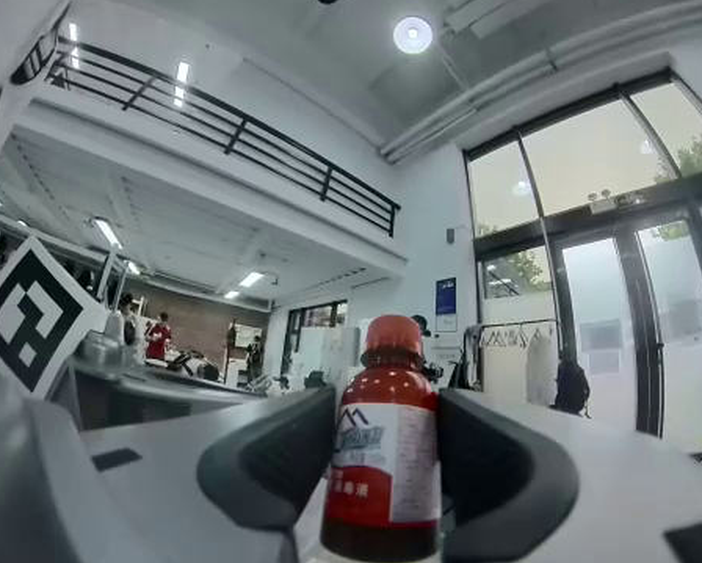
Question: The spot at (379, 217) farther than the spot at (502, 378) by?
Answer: 1.48 meters

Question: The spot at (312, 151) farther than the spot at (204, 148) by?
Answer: 1.01 meters

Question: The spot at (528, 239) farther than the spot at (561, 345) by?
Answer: 0.52 meters

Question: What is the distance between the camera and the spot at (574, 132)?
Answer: 1.91 meters

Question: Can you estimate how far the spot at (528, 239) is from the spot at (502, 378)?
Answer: 1.63 meters

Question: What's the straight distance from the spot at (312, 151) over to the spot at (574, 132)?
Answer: 3.55 meters

